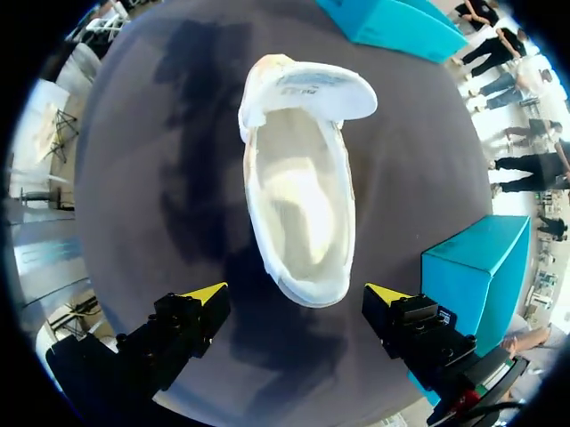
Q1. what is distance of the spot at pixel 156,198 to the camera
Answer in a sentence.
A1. It's 8.2in away.

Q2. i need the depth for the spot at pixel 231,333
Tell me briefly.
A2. 9.0in, roughly.

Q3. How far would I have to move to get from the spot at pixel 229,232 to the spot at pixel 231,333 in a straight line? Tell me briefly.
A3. Around 6.1in, point to point.

